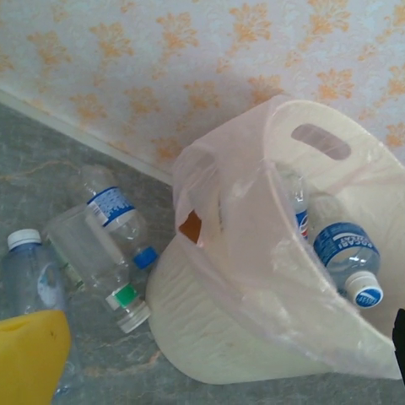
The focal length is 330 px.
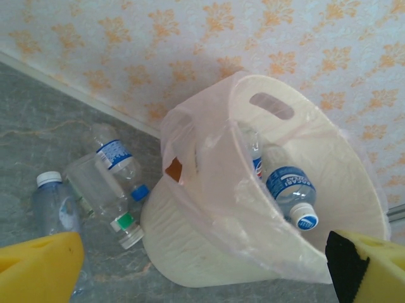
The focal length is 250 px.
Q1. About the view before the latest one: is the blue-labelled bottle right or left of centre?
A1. right

